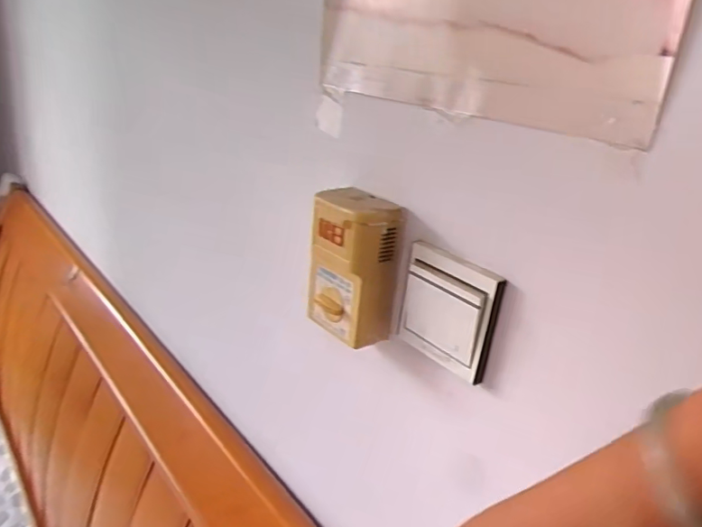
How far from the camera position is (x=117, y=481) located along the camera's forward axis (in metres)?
0.916

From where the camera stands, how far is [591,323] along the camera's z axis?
0.334 metres

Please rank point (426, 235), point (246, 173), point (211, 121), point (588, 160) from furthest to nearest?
point (246, 173) → point (211, 121) → point (426, 235) → point (588, 160)

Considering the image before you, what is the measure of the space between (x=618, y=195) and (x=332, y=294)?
0.244 m

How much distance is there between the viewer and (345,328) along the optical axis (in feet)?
1.532

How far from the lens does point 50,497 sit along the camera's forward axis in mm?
1183

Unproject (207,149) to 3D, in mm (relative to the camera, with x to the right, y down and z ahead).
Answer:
(-378, -302, 1402)

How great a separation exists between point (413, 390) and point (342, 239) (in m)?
0.525

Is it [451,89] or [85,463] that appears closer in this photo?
[451,89]

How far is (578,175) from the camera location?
32.8cm

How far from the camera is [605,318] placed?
1.072 ft

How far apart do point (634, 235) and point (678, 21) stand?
11.4cm

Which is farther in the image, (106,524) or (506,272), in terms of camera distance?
(106,524)

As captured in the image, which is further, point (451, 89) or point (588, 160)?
point (451, 89)

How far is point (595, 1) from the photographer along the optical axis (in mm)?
299

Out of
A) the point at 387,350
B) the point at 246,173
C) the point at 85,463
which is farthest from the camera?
the point at 246,173

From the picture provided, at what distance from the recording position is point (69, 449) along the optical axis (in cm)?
109.7

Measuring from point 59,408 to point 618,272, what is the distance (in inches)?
46.16

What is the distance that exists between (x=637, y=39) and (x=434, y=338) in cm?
24.4

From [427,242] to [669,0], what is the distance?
0.737 feet

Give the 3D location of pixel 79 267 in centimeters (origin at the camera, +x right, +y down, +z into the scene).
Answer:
(-57.3, 0.9, 112.1)

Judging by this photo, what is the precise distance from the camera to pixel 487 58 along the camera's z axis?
14.12 inches

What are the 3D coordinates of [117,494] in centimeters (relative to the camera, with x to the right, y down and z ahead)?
(-40.5, 40.2, 92.0)
